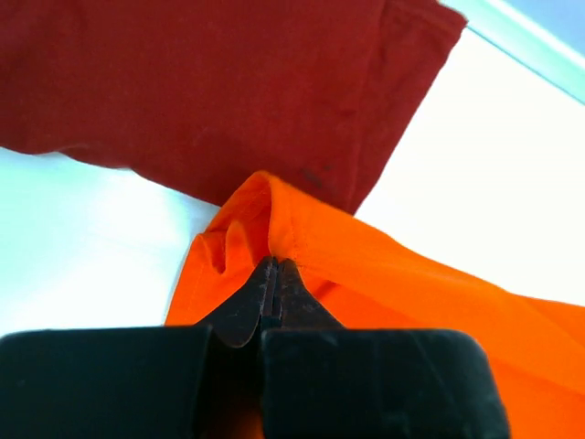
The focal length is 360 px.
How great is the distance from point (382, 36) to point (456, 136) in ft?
0.33

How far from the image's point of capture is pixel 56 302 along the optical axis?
0.22 meters

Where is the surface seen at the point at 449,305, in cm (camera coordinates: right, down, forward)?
(10.5, 5.5, 24.2)

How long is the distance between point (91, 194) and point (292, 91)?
142mm

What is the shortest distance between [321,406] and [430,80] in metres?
0.28

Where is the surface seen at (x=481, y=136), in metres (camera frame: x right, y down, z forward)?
(0.153, -0.072, 0.292)

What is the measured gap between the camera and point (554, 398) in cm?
30.0

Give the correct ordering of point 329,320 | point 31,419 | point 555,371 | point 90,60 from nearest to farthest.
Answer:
point 31,419 → point 329,320 → point 90,60 → point 555,371

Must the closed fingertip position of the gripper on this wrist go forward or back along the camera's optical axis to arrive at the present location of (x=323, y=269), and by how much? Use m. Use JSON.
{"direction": "forward", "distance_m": 0.050}

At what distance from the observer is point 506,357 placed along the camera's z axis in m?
0.28

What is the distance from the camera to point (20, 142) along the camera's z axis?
197 mm

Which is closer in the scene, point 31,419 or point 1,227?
point 31,419

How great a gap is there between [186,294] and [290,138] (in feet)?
0.40

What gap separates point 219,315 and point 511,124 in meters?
0.31

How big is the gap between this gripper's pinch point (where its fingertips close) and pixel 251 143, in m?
0.10

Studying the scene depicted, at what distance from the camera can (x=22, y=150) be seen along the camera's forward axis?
199mm

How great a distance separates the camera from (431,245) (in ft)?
0.94

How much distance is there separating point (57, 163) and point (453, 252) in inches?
11.54

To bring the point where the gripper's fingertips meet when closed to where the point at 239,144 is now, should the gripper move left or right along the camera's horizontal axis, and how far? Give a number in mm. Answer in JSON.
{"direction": "left", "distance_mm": 29}

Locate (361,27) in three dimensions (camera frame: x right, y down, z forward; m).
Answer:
(0.043, -0.127, 0.229)

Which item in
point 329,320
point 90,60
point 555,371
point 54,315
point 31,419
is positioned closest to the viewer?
point 31,419

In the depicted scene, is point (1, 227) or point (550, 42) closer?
point (1, 227)

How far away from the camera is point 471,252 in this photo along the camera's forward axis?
0.30 m

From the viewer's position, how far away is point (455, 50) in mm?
280

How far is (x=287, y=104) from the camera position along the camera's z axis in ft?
0.74

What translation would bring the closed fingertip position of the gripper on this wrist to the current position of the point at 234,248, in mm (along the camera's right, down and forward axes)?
(-29, -2, 59)

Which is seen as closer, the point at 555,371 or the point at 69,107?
the point at 69,107
